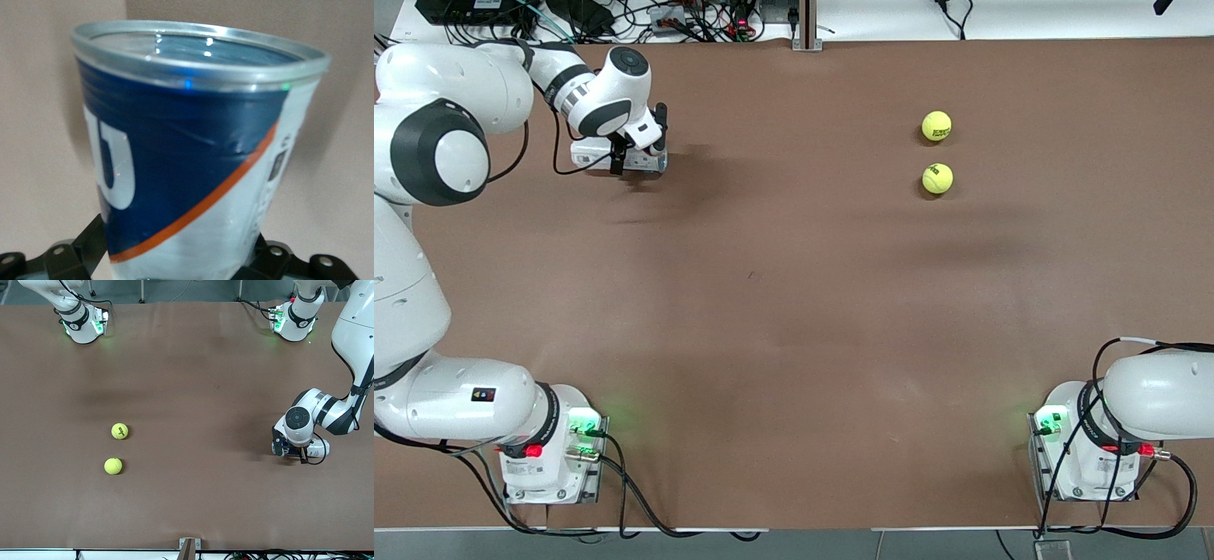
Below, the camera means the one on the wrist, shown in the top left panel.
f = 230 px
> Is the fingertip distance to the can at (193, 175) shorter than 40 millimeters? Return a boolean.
False
